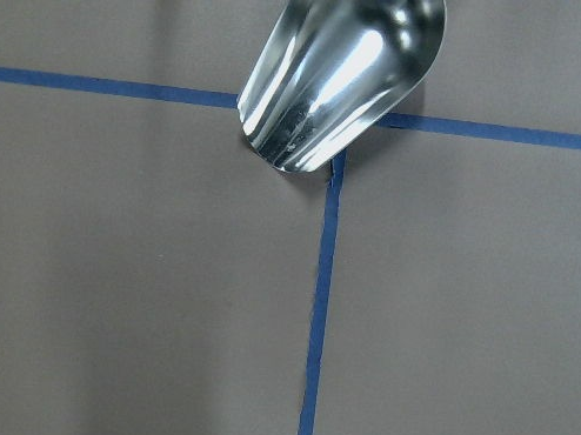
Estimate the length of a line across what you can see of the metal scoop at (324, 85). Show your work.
Actual size ≈ 10.7 cm
Edges: (246, 85), (415, 85)
Size in the image = 415 − 246 = 169 px
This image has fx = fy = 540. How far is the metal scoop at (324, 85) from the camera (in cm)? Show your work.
Distance = focal length × actual size ÷ size in the image = 540 × 10.7 ÷ 169 = 34.2 cm
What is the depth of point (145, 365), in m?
0.372
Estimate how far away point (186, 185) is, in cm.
37.0
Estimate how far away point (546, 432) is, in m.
0.372
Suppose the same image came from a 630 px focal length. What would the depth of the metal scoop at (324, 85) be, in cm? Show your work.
Distance = focal length × actual size ÷ size in the image = 630 × 10.7 ÷ 169 = 39.9 cm
